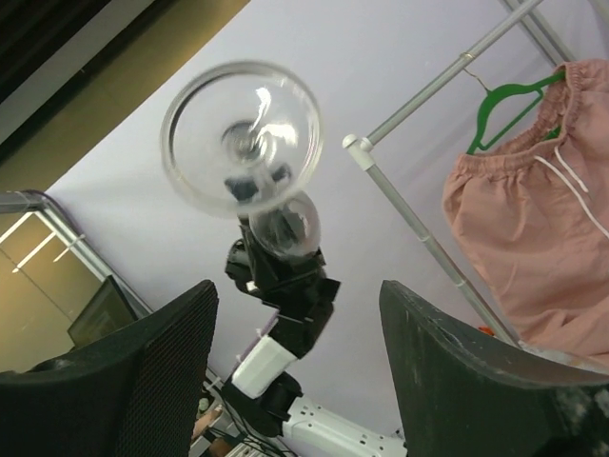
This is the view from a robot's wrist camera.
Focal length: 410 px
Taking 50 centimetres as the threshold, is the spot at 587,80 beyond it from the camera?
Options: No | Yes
Yes
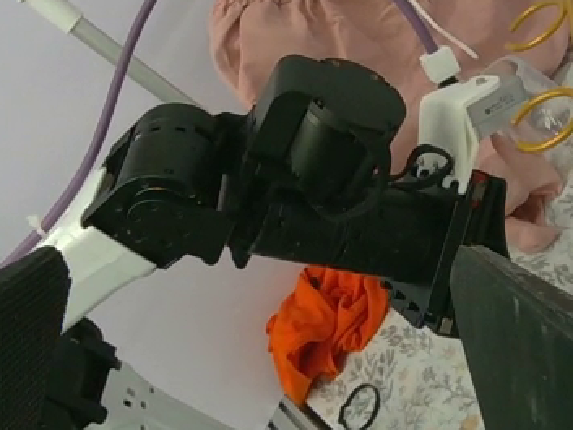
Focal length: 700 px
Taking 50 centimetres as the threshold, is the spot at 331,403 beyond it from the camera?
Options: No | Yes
Yes
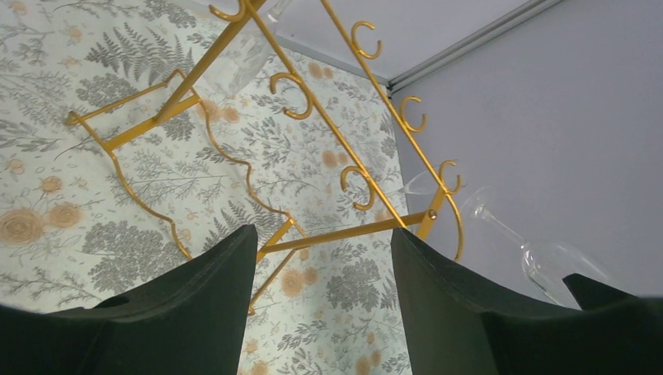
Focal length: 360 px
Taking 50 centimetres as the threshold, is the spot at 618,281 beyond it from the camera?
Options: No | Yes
Yes
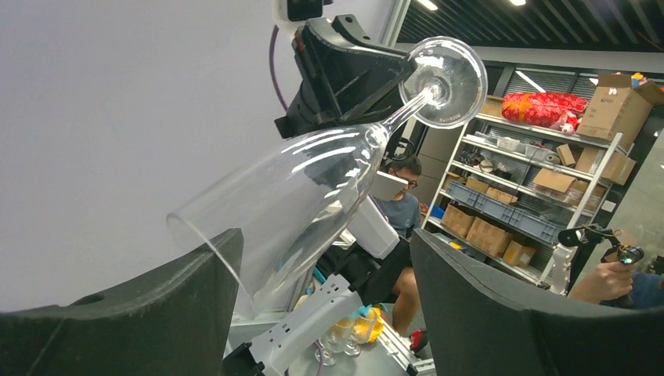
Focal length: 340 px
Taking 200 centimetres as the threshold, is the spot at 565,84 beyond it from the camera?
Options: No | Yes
Yes
